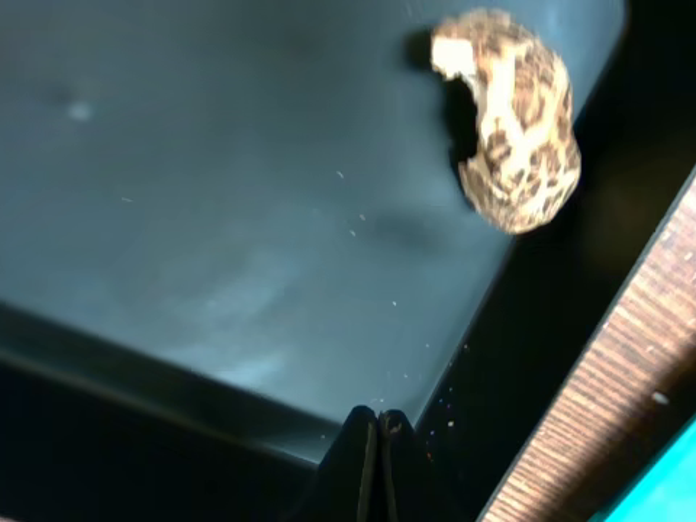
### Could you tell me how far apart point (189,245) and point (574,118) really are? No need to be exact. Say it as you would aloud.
eleven centimetres

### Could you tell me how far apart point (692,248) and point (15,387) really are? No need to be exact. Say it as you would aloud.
twenty-one centimetres

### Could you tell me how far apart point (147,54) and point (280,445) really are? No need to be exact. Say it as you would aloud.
twelve centimetres

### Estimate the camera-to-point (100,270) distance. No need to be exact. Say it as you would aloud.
fourteen centimetres

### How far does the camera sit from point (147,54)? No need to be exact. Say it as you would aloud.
twelve centimetres

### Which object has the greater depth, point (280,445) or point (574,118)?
point (280,445)

